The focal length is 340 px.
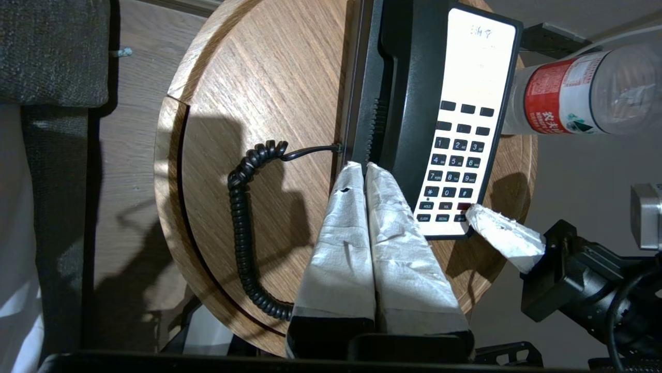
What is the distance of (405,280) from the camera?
83 millimetres

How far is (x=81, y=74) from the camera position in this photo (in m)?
0.509

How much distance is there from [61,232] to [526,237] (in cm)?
69.2

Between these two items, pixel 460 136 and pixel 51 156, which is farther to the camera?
pixel 51 156

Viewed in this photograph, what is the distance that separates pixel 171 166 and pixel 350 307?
0.238m

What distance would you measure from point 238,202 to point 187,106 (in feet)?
0.285

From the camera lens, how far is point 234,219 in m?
0.282

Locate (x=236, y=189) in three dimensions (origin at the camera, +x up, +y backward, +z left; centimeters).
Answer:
(-0.1, -28.0, 8.1)

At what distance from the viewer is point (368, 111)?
0.873 feet

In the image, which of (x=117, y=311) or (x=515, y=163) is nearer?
(x=515, y=163)

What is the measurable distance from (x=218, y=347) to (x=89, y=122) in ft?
1.841

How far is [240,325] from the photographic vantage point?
1.016ft

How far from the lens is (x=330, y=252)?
0.296ft

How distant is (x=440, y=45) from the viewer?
239 mm

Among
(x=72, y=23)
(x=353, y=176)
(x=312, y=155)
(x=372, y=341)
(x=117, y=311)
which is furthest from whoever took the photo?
(x=117, y=311)

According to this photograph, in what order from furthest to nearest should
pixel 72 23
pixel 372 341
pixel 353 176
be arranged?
pixel 72 23 > pixel 353 176 > pixel 372 341

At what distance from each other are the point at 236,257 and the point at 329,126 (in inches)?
5.62

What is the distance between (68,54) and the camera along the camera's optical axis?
18.00 inches

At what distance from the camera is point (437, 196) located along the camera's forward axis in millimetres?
315

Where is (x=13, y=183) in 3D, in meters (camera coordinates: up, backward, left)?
(0.007, -0.416, 0.402)

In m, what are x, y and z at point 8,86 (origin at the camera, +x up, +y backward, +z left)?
(0.102, -0.336, 0.328)

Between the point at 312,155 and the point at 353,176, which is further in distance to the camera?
the point at 312,155

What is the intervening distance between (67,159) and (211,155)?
463 mm
